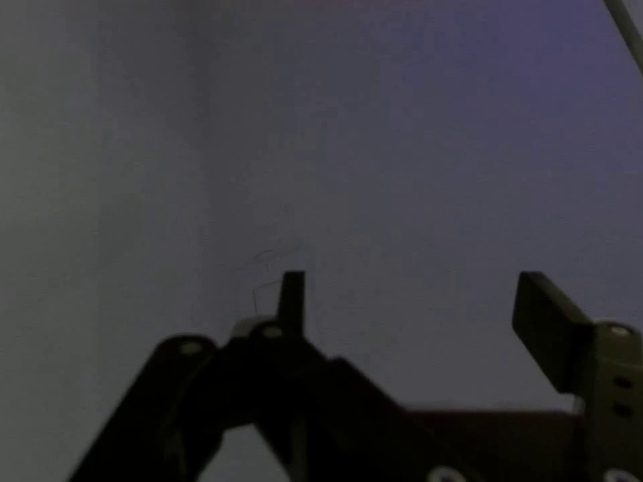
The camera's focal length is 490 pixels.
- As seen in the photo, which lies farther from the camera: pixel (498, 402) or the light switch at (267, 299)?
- The light switch at (267, 299)
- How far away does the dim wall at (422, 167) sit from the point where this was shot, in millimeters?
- About 400 mm
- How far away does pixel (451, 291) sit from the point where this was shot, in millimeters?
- About 367 mm
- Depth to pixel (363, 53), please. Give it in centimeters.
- About 44.5 cm
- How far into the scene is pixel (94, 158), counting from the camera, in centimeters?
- About 34.5 cm
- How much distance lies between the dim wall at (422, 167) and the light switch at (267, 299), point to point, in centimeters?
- About 17.3 cm
